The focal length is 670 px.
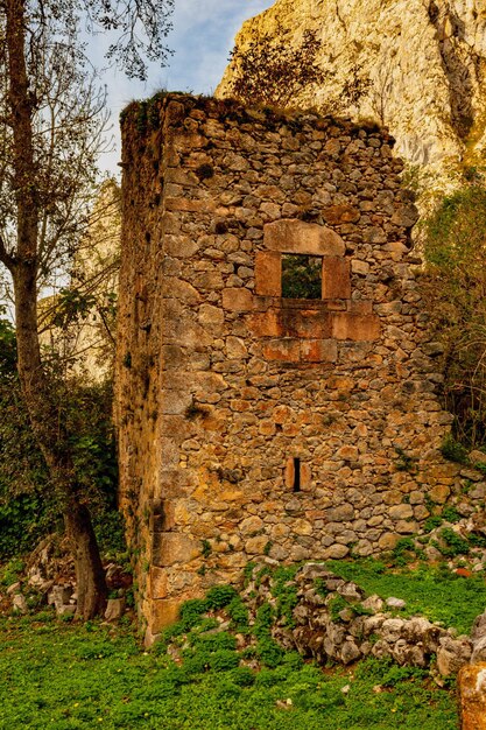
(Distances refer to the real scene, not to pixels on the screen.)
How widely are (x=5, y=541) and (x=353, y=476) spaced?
6.38 metres

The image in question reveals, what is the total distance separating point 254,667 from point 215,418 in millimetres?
2611

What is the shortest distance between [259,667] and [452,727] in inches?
85.5

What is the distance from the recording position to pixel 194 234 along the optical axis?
7691 mm

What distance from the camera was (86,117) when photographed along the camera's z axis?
11.3 m

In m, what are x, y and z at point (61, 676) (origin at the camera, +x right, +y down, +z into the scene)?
(-1.79, 3.06, 6.61)

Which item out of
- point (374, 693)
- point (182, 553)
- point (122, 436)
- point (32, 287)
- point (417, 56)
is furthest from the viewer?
point (417, 56)

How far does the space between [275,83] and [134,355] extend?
26.9 feet

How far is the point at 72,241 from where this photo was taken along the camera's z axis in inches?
440

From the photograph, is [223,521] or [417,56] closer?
[223,521]

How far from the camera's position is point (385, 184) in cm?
844

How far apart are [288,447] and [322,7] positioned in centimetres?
4991

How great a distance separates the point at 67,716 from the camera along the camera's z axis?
5.73m

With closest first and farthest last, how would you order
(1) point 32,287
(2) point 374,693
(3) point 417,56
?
1. (2) point 374,693
2. (1) point 32,287
3. (3) point 417,56

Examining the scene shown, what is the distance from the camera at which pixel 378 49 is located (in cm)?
4447

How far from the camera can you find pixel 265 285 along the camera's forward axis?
7.88m

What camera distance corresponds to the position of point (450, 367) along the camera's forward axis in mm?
11734

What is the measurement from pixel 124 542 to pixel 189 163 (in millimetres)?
5778

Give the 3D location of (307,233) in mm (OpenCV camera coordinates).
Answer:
(772, -1578, 8102)

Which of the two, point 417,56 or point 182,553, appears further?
point 417,56

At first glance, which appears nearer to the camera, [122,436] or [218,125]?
[218,125]

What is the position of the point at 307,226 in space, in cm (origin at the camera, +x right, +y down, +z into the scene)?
(77, -166, 811)

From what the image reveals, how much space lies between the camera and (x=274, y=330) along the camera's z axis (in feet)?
25.9
